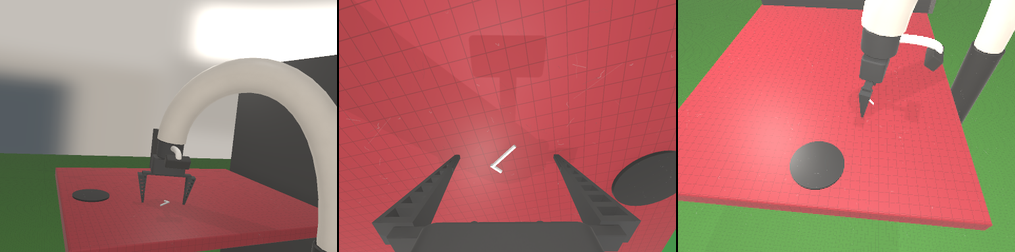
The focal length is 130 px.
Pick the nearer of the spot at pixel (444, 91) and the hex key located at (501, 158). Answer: The spot at pixel (444, 91)
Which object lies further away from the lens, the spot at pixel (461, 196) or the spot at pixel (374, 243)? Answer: The spot at pixel (374, 243)
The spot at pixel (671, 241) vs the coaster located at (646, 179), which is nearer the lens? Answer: The coaster located at (646, 179)
